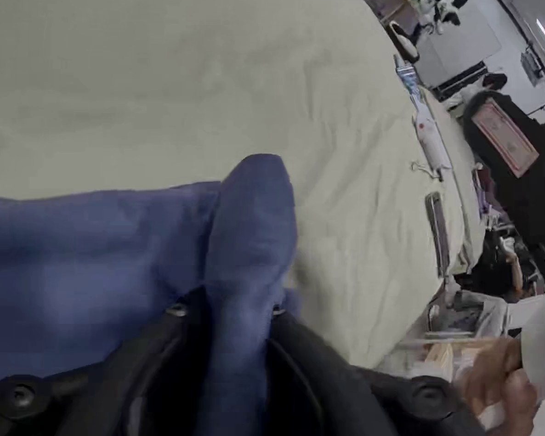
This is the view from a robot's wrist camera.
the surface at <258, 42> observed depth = 23 centimetres
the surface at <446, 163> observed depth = 63 centimetres
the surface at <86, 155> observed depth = 11 centimetres
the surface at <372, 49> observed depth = 52 centimetres
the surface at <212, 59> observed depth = 19 centimetres
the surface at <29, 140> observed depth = 9 centimetres
